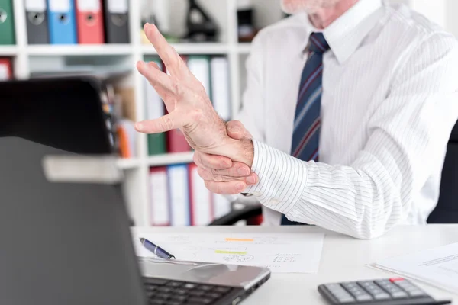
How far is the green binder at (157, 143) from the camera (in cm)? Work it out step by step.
Edges: (157, 133), (157, 154)
True size across the line of sight ~ 9.6 cm
Size in the image = 154 - 133 = 21 px
Focal length ~ 570 px
Distance from the camera = focal length * true size / size in the image = 570 * 9.6 / 21 = 260.6 cm
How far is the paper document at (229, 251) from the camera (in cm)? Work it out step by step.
Edges: (138, 240), (322, 243)
True size across the line of sight ~ 32.8 cm
Size in the image = sqrt((322 - 138)**2 + (243 - 240)**2) = 184 px
Distance from the camera = focal length * true size / size in the image = 570 * 32.8 / 184 = 101.6 cm
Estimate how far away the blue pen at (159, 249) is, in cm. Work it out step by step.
Edges: (139, 238), (173, 259)
True size across the line of sight ~ 7.0 cm
Size in the image = sqrt((173 - 139)**2 + (259 - 238)**2) = 40 px
Distance from the camera = focal length * true size / size in the image = 570 * 7.0 / 40 = 99.8 cm
